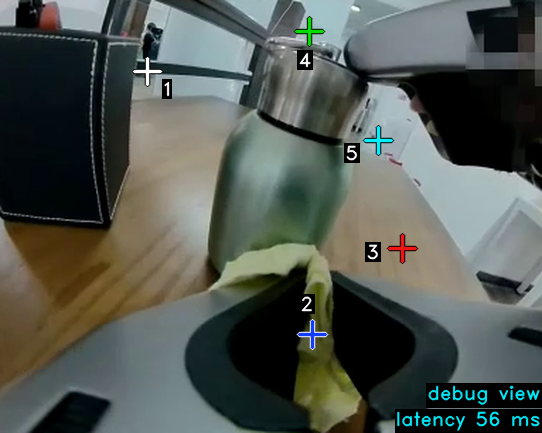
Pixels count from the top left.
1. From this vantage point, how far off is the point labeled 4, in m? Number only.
2.159
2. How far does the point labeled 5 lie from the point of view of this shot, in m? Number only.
1.851
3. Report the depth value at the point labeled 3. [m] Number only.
0.206
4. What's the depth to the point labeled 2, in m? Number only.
0.081
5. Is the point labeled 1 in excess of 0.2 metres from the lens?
Yes.
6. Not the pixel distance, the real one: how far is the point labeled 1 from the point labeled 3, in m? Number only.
0.625
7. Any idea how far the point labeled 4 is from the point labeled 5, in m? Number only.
1.875
